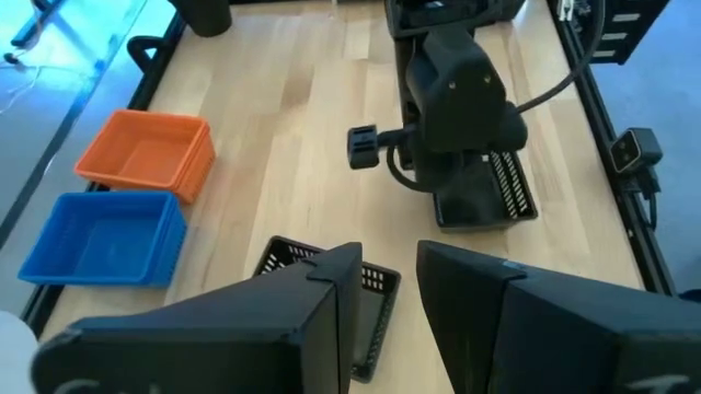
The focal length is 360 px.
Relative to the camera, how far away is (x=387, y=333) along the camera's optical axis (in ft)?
1.304

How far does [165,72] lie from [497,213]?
2.090 feet

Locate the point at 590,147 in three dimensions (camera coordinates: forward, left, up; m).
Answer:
(0.517, -0.350, 0.078)

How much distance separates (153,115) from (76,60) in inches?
92.72

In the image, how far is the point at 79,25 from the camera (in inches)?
94.83

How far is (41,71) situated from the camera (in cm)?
215.6

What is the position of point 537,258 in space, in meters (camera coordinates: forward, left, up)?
(0.432, -0.226, -0.072)

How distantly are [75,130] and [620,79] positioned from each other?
8.945ft

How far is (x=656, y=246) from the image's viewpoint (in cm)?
42.5

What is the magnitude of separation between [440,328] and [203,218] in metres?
0.469

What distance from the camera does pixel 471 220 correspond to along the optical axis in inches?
18.20

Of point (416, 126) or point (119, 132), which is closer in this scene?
point (416, 126)

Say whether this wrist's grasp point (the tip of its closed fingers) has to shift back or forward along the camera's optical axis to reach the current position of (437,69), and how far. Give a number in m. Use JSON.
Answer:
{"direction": "forward", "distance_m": 0.147}

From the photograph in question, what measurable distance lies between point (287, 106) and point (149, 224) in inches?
10.99

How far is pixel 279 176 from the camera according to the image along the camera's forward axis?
518mm

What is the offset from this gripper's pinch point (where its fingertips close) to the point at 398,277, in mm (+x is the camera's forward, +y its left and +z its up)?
(273, -38, -64)

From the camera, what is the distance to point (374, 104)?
0.586 metres

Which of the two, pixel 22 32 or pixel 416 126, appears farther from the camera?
pixel 22 32

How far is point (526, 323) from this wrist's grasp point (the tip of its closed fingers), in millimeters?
54

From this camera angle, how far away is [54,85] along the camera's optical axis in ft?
6.824

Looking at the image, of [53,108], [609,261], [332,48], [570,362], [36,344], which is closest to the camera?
[570,362]

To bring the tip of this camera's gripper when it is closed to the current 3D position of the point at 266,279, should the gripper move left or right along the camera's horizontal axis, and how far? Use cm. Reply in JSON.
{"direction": "left", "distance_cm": 2.8}

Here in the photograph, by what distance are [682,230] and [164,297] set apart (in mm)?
1605

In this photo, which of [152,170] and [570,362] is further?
[152,170]

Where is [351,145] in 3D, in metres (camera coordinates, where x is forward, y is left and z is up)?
(0.390, 0.002, 0.061)

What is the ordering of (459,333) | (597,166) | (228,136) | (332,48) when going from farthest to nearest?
(332,48) → (228,136) → (597,166) → (459,333)

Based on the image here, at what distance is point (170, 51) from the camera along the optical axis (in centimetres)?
69.4
